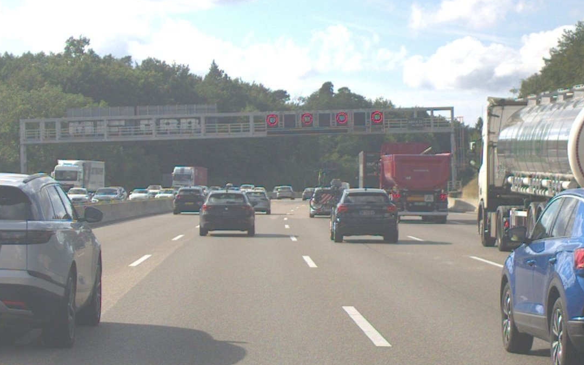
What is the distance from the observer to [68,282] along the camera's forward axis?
16002 millimetres

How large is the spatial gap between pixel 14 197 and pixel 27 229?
37 centimetres

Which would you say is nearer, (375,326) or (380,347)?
(380,347)

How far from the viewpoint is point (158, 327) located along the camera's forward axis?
2010 cm

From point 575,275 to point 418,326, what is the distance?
6008mm

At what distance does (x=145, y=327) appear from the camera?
2006cm

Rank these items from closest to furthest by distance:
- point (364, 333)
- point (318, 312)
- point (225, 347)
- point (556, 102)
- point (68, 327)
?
point (68, 327)
point (225, 347)
point (364, 333)
point (318, 312)
point (556, 102)

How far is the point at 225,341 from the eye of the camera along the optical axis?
18.5 meters

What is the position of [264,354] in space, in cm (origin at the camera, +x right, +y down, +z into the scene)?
(-25, 157, 1707)

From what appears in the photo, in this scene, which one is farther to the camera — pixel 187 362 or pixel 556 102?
pixel 556 102

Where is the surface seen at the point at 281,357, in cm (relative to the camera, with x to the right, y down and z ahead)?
(-9, 157, 1678)

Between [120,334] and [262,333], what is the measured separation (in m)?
1.47

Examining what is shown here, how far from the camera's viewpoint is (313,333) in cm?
1936

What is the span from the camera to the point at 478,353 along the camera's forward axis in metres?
17.6

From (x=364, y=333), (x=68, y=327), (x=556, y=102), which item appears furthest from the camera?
(x=556, y=102)

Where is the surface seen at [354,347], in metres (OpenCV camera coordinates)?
(0.60, 1.57, 17.87)

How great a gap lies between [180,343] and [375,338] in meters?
2.09

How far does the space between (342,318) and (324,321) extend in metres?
0.45

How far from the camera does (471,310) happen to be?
76.8 feet

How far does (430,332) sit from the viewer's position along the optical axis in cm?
1964

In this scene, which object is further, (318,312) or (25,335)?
(318,312)

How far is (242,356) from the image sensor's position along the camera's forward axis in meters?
16.8

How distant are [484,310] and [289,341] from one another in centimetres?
544
